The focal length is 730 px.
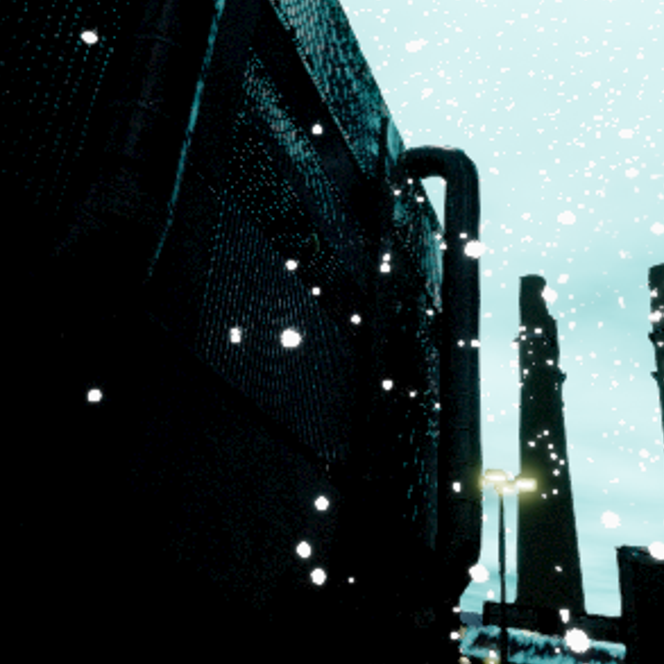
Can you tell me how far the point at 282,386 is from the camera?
12.6 m

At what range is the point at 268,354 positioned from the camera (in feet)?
40.0

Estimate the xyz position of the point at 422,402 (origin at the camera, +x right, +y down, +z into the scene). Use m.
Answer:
(2.29, 1.79, 20.77)

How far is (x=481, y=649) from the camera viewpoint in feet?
205

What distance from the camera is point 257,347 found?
11824mm

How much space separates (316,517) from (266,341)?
362cm

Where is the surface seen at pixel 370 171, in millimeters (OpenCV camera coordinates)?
(876, -4114, 18343)

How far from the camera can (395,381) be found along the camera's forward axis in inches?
748

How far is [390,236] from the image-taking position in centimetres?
1884

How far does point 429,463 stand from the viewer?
21533 mm

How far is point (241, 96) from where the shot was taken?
11784 millimetres

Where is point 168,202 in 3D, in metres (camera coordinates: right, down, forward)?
(-1.44, -1.15, 6.12)
